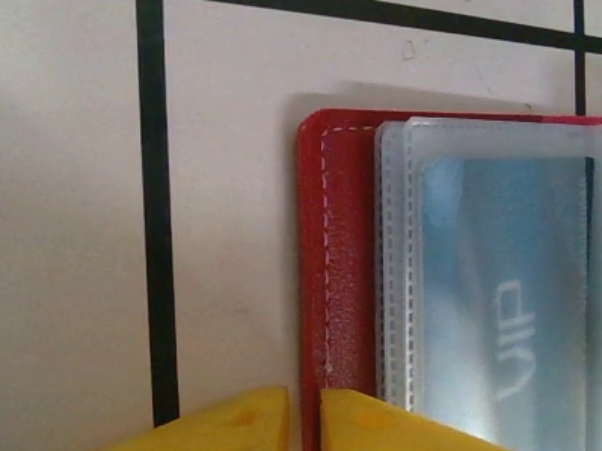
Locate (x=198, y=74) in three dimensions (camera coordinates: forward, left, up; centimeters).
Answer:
(8.6, 1.5, 2.2)

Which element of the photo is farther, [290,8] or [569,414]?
[569,414]

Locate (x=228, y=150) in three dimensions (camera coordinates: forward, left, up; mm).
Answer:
(89, 11, 11)

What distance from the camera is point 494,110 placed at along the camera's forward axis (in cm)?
12.0

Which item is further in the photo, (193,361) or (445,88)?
(445,88)

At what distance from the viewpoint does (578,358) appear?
0.391 ft

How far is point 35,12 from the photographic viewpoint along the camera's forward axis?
74 mm

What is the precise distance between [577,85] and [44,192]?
11.5cm

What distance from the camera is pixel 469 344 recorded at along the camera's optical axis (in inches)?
3.92

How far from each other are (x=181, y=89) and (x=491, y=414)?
74 millimetres

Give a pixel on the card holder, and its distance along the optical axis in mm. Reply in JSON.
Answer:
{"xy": [343, 272], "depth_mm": 96}

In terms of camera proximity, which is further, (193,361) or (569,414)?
(569,414)

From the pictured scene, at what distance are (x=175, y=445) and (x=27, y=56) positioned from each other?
5.2 centimetres

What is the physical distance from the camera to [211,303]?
0.089 metres

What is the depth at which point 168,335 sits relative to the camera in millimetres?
86

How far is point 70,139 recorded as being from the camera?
77 millimetres

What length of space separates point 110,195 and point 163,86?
0.67 inches

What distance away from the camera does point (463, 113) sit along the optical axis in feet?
0.375
